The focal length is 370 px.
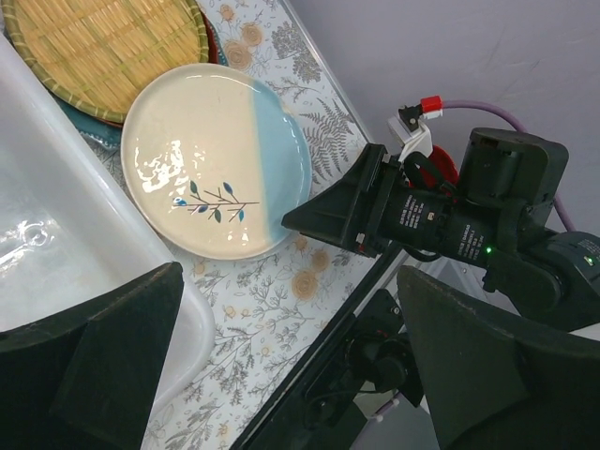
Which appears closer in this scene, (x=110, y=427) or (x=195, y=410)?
(x=110, y=427)

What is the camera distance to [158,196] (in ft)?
1.145

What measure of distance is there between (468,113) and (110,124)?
0.432 meters

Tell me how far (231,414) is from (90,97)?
1.188 feet

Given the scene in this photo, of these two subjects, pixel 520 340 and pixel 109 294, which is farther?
pixel 109 294

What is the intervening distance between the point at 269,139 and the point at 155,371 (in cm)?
33.2

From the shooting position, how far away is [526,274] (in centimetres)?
26.2

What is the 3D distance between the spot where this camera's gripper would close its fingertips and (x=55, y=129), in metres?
0.198

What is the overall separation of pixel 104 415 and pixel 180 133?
31.7 centimetres

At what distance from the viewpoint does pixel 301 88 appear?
50.7cm

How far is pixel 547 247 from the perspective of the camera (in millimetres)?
263

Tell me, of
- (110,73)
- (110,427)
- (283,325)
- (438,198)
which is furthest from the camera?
(283,325)

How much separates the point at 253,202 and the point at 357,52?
0.289m

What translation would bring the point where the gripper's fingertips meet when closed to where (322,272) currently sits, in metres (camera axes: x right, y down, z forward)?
(0.042, 0.041, 0.350)

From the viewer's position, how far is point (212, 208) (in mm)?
376

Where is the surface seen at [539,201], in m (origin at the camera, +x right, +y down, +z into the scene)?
(0.190, -0.021, 0.280)

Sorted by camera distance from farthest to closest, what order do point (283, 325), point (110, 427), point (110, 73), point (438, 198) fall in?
point (283, 325), point (110, 73), point (438, 198), point (110, 427)

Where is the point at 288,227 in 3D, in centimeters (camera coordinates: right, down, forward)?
(-0.5, -0.1, 38.5)

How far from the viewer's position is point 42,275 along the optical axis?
0.330m

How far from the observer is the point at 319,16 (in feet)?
1.719

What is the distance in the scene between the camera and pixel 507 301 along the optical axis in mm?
676

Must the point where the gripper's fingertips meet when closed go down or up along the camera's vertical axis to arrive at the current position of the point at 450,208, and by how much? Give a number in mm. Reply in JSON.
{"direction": "up", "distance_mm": 35}

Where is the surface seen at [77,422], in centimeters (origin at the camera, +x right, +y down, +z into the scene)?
(-4.7, 4.2, 7.9)

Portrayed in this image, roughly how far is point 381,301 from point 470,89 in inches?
12.19

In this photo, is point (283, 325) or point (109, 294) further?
point (283, 325)

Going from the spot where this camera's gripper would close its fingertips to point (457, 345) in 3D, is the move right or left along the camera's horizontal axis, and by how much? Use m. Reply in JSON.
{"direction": "right", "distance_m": 0.045}

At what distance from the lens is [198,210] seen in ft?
1.210
